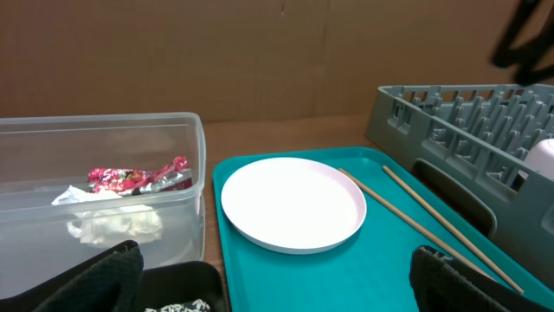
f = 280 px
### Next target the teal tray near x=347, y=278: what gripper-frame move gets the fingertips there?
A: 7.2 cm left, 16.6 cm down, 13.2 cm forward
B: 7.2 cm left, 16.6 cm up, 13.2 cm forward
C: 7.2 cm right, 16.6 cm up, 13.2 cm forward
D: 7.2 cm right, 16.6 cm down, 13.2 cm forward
D

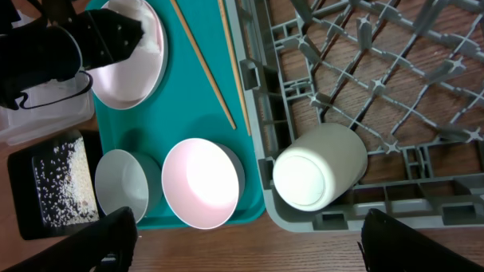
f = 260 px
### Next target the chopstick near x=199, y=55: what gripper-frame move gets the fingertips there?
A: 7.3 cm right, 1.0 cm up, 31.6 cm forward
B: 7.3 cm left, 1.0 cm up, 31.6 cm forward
B

